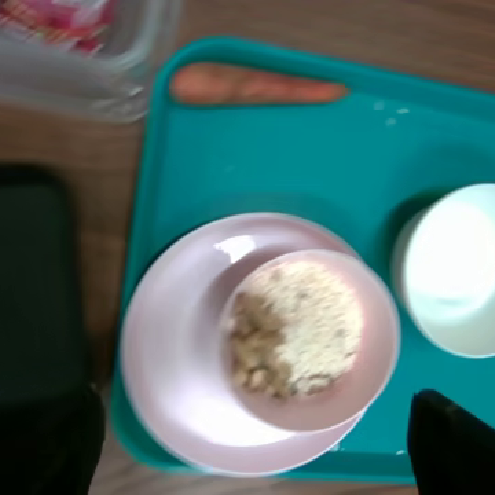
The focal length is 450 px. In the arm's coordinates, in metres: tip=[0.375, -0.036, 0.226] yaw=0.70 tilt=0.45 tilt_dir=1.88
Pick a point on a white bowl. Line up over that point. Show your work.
White bowl: pixel (479, 248)
Spot straight below the gripper: (200, 283)
Gap right in the image ~ 0.214 m
Gap up in the image ~ 0.025 m
Image right, in the arm's axes = (cos(yaw), sin(yaw)) = (cos(0.70), sin(0.70)) = (0.765, 0.644)
Image up, in the arm's axes = (-sin(yaw), cos(yaw)) = (-0.644, 0.765)
Move = gap right * image right + gap up * image up = 0.214 * (0.765, 0.644) + 0.025 * (-0.644, 0.765) = (0.148, 0.157) m
Target = tip + move = (0.375, -0.036) + (0.148, 0.157) = (0.523, 0.121) m
Length of the move = sqrt(0.148**2 + 0.157**2) = 0.216 m
Lined up already (within 0.02 m)? 0.216 >= 0.02, so no
